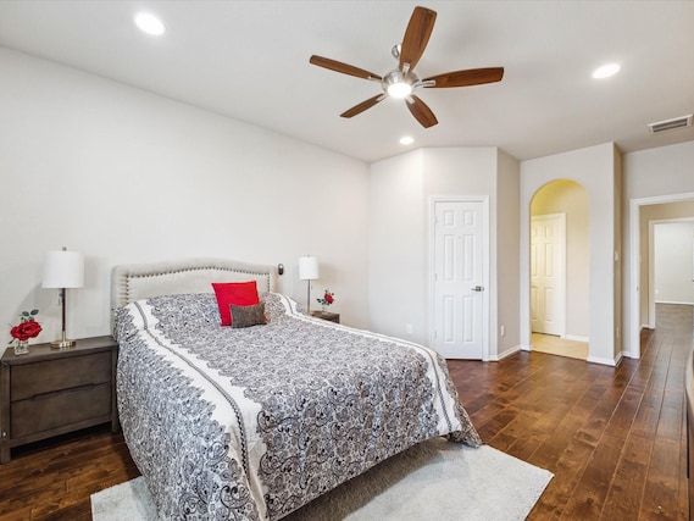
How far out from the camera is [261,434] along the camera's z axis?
138 cm

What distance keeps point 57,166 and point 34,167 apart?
141mm

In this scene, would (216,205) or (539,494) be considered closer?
(539,494)

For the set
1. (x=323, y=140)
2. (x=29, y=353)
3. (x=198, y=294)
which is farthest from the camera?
(x=323, y=140)

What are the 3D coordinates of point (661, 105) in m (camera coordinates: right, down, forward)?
(2.98, -1.47, 3.35)

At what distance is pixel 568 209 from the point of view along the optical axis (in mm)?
5730

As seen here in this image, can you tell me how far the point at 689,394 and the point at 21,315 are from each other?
338cm

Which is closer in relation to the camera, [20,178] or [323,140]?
[20,178]

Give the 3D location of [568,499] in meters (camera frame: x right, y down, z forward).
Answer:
(1.19, 1.29, 1.88)

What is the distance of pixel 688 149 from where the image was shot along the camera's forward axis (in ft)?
14.1

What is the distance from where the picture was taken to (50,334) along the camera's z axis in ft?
8.15

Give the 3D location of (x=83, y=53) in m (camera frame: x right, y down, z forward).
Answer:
(-1.99, -1.56, 2.44)

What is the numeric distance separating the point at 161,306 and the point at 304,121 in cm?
237

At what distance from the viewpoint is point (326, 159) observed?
14.9ft

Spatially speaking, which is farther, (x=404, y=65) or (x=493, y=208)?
(x=493, y=208)

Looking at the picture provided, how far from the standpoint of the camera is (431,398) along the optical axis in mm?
2175

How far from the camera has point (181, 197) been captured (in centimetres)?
319

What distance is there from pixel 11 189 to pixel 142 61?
4.45ft

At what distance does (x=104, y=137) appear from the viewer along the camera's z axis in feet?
9.06

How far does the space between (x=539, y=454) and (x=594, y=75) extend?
292 centimetres

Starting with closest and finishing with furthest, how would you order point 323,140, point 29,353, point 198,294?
1. point 29,353
2. point 198,294
3. point 323,140

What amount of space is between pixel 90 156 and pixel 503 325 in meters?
4.93

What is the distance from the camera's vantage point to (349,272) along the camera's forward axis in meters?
4.83
